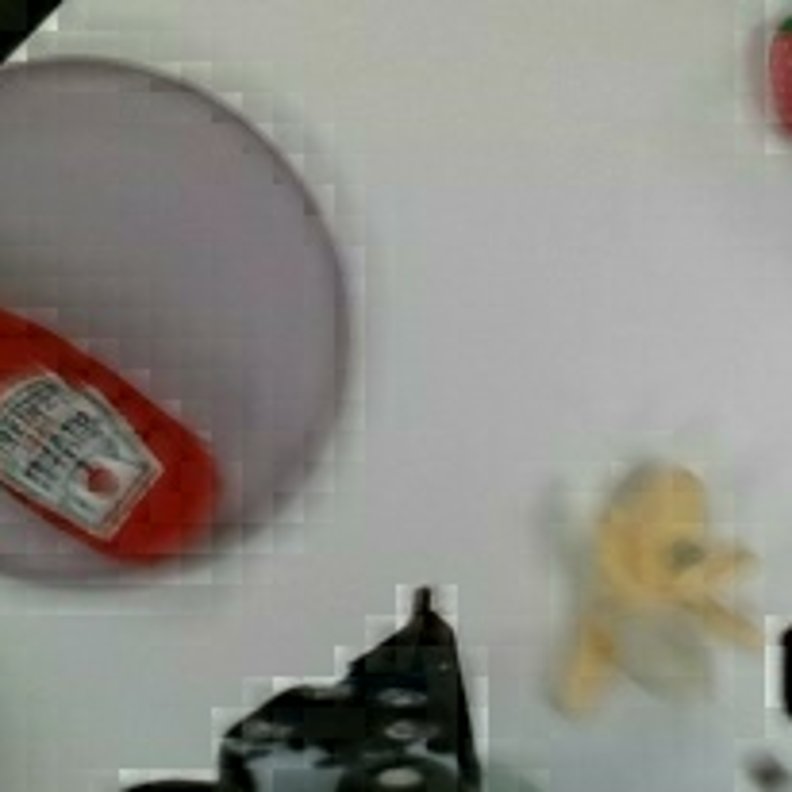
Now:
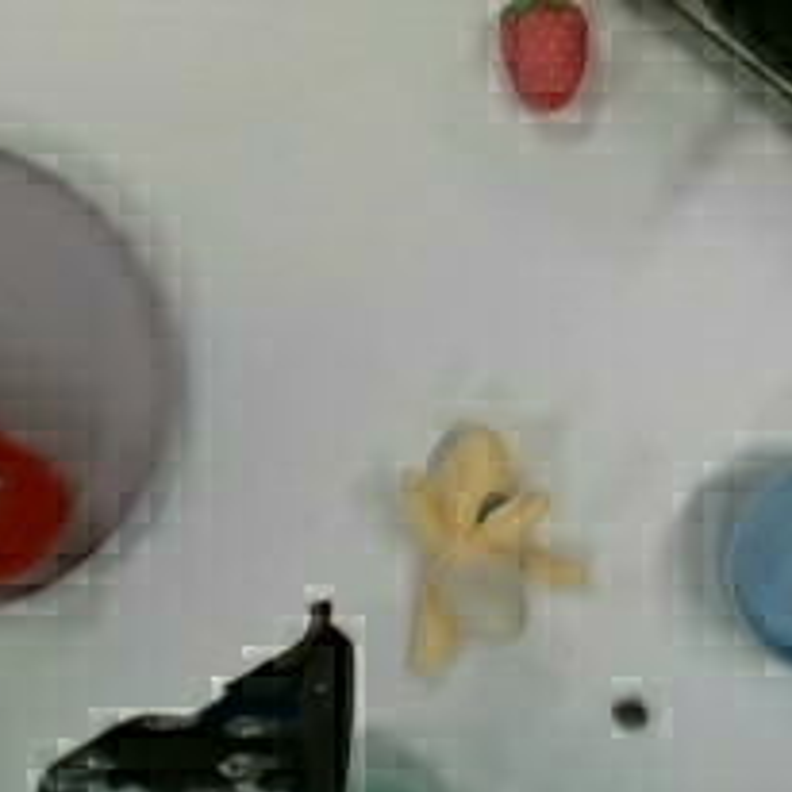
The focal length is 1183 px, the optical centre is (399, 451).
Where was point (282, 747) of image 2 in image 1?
on the gripper
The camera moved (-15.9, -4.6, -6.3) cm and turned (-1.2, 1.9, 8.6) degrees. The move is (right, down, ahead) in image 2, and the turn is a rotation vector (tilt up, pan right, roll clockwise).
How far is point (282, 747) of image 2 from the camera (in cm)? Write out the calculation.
In image 1: it moves with the camera, so can't triangulate
Depth ≈ 11.9 cm
